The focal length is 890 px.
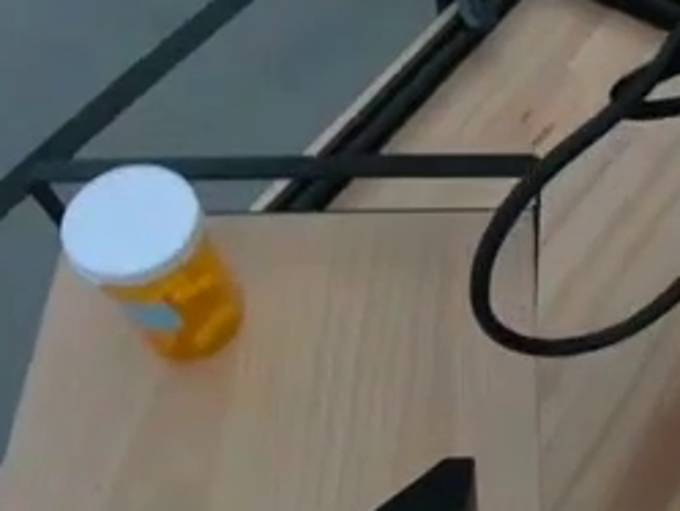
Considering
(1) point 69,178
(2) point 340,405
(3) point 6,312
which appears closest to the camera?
(2) point 340,405

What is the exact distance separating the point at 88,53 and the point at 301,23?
0.435 m

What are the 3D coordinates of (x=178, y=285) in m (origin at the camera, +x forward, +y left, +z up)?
(0.321, 0.053, -0.011)

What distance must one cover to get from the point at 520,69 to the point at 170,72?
1.423 m

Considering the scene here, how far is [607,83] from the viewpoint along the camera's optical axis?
0.603 meters

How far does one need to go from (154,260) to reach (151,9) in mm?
1866

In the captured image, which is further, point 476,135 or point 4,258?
point 4,258

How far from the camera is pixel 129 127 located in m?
1.877

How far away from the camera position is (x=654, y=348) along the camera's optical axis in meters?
0.483

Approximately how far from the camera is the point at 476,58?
635 millimetres

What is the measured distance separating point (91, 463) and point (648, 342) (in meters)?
0.302

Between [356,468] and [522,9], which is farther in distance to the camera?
[522,9]

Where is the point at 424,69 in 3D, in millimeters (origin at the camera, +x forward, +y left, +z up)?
(614, -59, 125)

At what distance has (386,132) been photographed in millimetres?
598

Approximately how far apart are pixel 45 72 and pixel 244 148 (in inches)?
18.85

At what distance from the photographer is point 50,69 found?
2.002 meters

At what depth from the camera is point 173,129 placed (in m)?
1.855

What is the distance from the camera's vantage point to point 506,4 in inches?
25.76

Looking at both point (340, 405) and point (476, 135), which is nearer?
point (340, 405)

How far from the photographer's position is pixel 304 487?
0.321 meters

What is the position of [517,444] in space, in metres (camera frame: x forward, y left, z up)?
(0.314, -0.064, -0.068)

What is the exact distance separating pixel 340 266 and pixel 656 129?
0.303m

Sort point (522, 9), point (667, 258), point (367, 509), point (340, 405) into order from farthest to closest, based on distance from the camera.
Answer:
1. point (522, 9)
2. point (667, 258)
3. point (340, 405)
4. point (367, 509)
